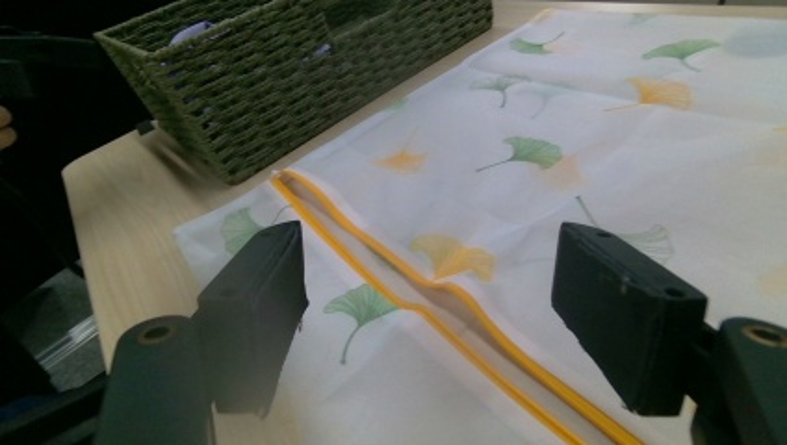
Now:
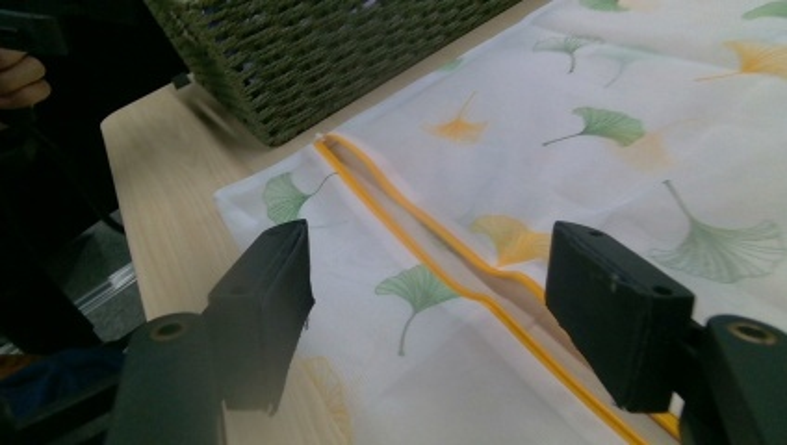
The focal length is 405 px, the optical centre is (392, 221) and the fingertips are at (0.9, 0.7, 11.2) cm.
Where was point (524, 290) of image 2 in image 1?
[456, 299]
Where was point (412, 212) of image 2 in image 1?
[360, 237]
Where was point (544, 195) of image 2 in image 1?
[476, 215]
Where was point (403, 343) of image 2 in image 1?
[346, 354]
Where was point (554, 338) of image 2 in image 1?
[484, 340]
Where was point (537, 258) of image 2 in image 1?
[468, 270]
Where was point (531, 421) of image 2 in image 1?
[462, 415]
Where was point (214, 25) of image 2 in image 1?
[172, 74]
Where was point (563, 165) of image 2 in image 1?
[493, 188]
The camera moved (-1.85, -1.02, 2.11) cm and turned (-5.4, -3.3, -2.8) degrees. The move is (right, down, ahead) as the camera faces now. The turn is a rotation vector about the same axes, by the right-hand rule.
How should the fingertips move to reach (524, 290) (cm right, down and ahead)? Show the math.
Same point in image 1: (456, 299)
Lens distortion: small
Without the rotation = (456, 299) rotated by (5.4, 3.3, 2.8) degrees = (476, 264)
Shift in x = 476 − 524 = -48 px
Pixels from centre = 476 − 392 = 84 px
Depth = (focal length × move right − pixels from centre × move ahead) / shift = (405 × (-1.85) − 84 × 2.11) / (-48) = (-749.25 − 177.24) / (-48) = -926.49 / (-48) = 19.3 cm
Right of the camera = (x − centre x) × depth / focal length = (524 − 392) × 19.3 / 405 = 6.3 cm
Down from the camera = (y − centre y) × depth / focal length = (290 − 221) × 19.3 / 405 = 3.3 cm
From the fingertips = (right, down, depth) − fingertips = (6.3, 3.3, 19.3) − (0.9, 0.7, 11.2) = (5.4, 2.6, 8.1) cm
Between the fingers? no
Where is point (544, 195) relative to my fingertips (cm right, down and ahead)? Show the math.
Same point in image 1: (476, 215)
Lens distortion: small
Without the rotation = (476, 215) rotated by (5.4, 3.3, 2.8) degrees = (502, 181)
Shift in x = 502 − 544 = -42 px
Pixels from centre = 502 − 392 = 110 px
Depth = (focal length × move right − pixels from centre × move ahead) / shift = (405 × (-1.85) − 110 × 2.11) / (-42) = (-749.25 − 232.1) / (-42) = -981.35 / (-42) = 23.4 cm
Right of the camera = (x − centre x) × depth / focal length = (544 − 392) × 23.4 / 405 = 8.8 cm
Down from the camera = (y − centre y) × depth / focal length = (195 − 221) × 23.4 / 405 = -1.5 cm
From the fingertips = (right, down, depth) − fingertips = (8.8, -1.5, 23.4) − (0.9, 0.7, 11.2) = (7.9, -2.2, 12.2) cm
Between the fingers? no
